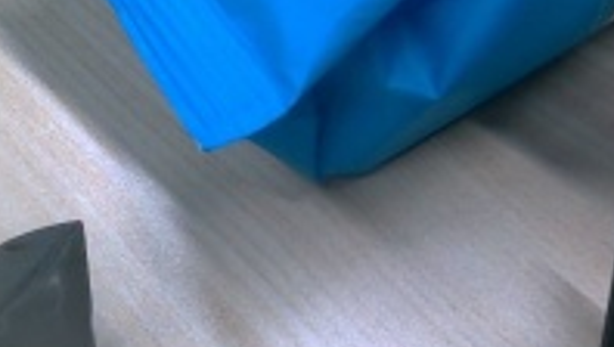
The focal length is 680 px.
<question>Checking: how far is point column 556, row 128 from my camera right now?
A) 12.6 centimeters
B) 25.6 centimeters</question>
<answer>A</answer>
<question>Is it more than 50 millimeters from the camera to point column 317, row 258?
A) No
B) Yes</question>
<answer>B</answer>
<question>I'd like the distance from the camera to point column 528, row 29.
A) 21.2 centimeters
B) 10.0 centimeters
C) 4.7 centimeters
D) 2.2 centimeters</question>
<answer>B</answer>
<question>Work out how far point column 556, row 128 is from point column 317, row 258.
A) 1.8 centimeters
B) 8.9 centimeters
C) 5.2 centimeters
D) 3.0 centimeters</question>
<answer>C</answer>
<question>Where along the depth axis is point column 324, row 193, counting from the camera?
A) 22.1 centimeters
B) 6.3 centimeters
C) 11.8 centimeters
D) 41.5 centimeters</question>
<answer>C</answer>
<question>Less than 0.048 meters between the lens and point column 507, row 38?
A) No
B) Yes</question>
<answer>A</answer>
